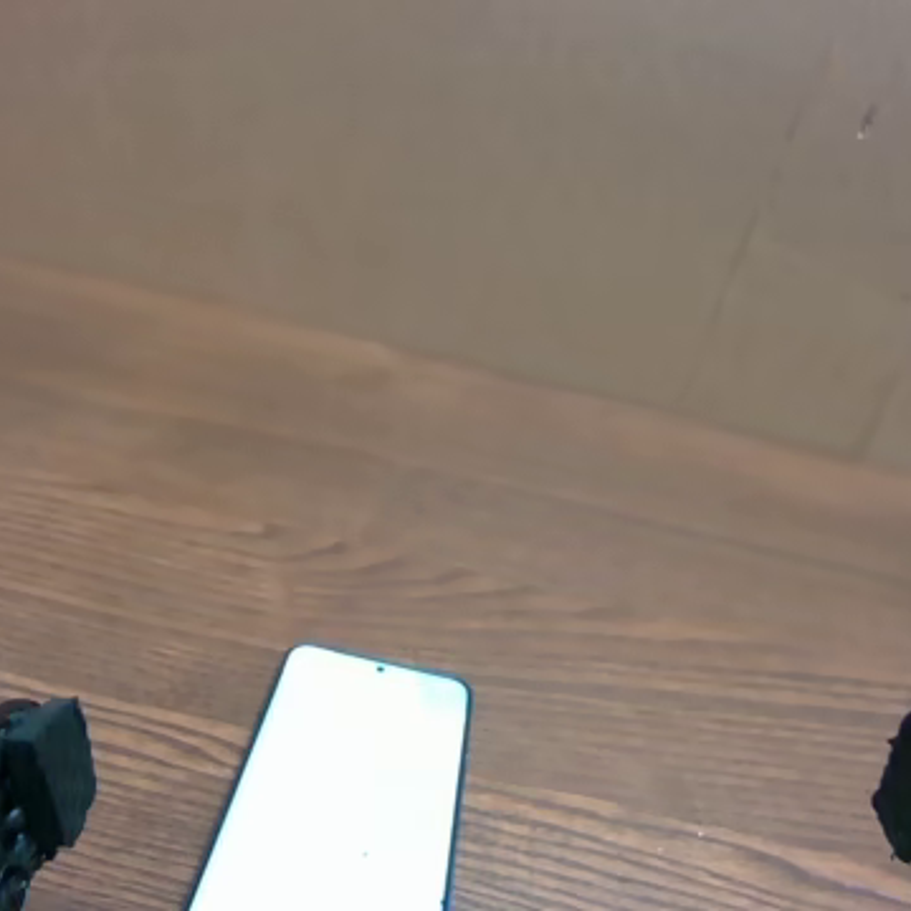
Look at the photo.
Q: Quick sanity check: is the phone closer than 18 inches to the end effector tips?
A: Yes
